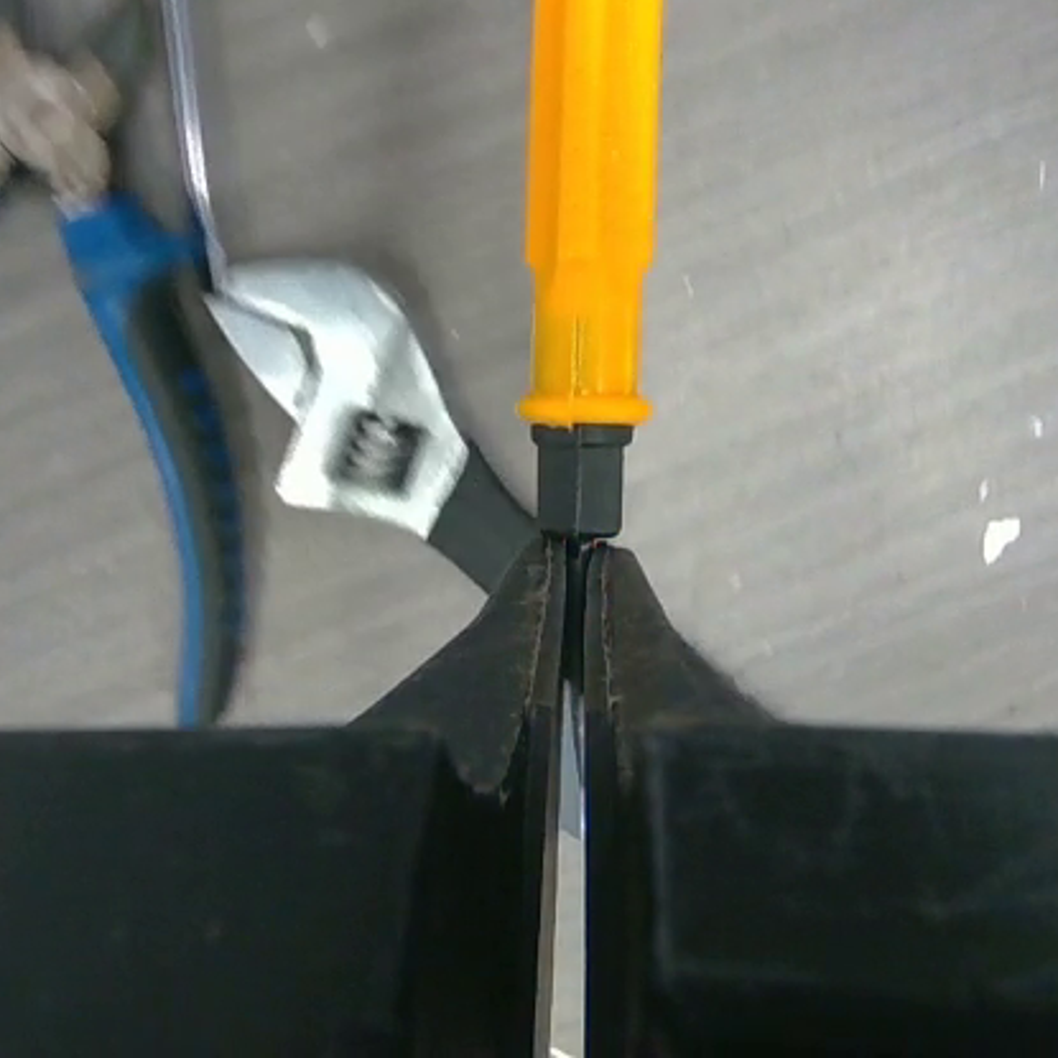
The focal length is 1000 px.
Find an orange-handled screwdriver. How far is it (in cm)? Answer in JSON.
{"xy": [595, 141], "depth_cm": 12.9}
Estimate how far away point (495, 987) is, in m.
0.065
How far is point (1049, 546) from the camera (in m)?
0.236
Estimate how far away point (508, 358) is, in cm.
21.2
